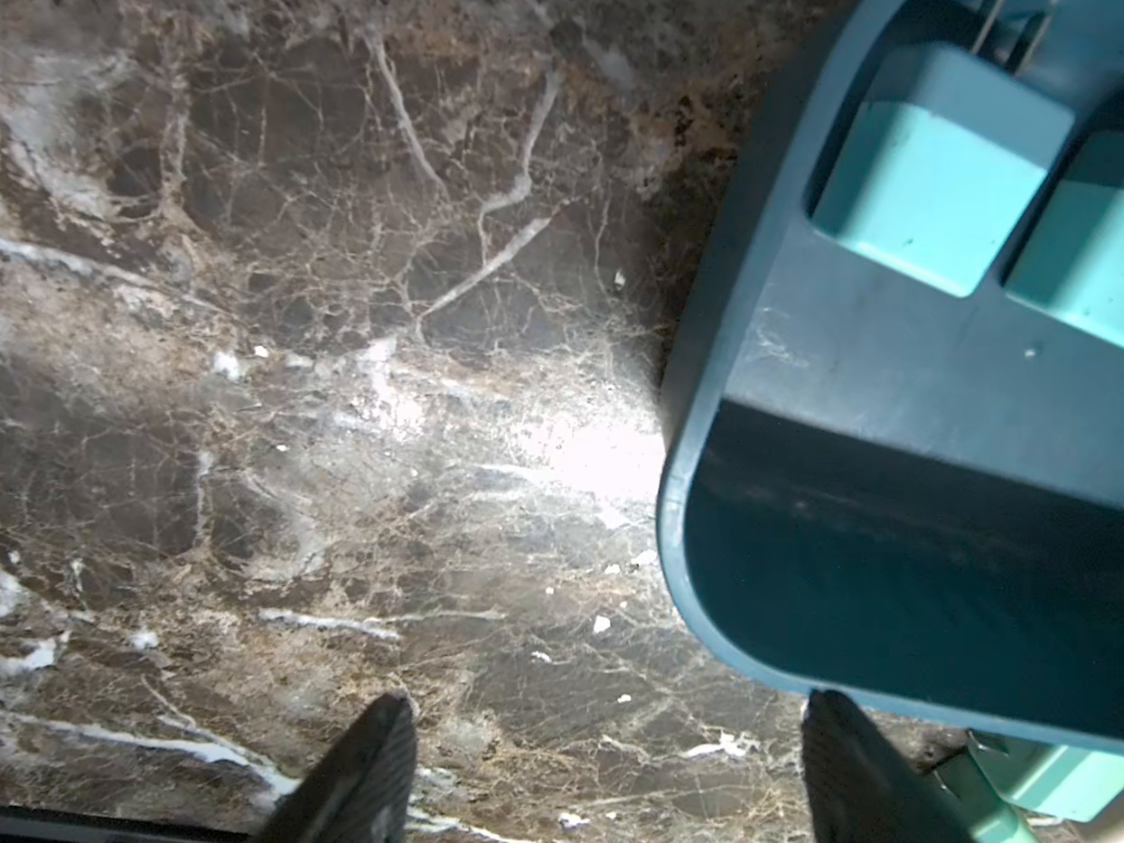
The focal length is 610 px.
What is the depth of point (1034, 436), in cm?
19.7
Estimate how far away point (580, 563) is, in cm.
20.7
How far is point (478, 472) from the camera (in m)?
0.190
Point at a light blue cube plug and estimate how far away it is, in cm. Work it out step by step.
Position in the image: (954, 139)
Edge pixels: (854, 121), (1024, 212)
Size in pixels = √((1024 - 854)² + (212 - 121)²) = 193 px
Actual size ≈ 4.5 cm
Depth = focal length · actual size / size in pixels = 610 · 4.5 / 193 = 14.2 cm
